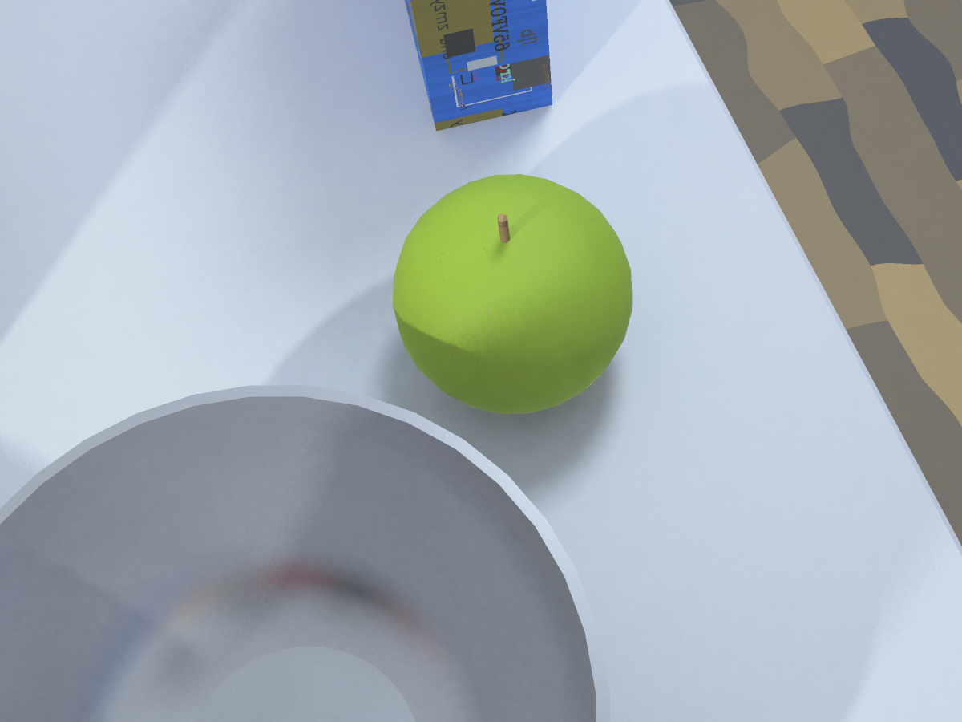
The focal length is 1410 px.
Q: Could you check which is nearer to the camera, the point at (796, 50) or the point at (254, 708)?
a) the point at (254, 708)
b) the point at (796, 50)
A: a
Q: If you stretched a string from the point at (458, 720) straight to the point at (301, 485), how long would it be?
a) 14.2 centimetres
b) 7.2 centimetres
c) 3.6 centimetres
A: b
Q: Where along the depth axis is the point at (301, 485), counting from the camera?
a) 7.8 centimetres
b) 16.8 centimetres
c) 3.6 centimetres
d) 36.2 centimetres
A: d
